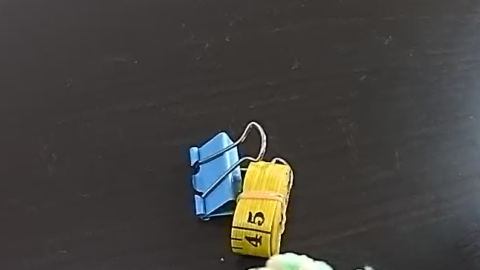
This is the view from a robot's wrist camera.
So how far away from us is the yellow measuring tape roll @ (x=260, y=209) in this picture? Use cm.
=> 13.0 centimeters from the camera.
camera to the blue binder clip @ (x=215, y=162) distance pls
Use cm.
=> 14.6 centimeters from the camera.
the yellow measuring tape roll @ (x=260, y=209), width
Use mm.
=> I'd say 15 millimeters.
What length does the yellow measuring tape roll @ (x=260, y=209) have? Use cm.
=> I'd put the yellow measuring tape roll @ (x=260, y=209) at 2.8 centimeters.
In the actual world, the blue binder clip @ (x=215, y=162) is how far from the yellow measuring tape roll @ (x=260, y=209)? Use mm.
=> 27 millimeters or so.
